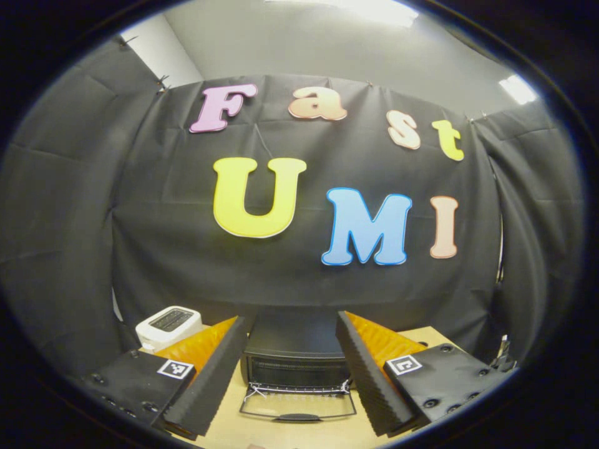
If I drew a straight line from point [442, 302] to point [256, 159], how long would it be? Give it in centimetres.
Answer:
111.6 cm.
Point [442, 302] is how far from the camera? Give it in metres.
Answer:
0.725 m.
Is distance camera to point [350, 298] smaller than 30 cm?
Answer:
Nope.
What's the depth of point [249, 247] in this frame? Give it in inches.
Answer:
26.9 in.
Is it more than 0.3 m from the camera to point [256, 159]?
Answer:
Yep.
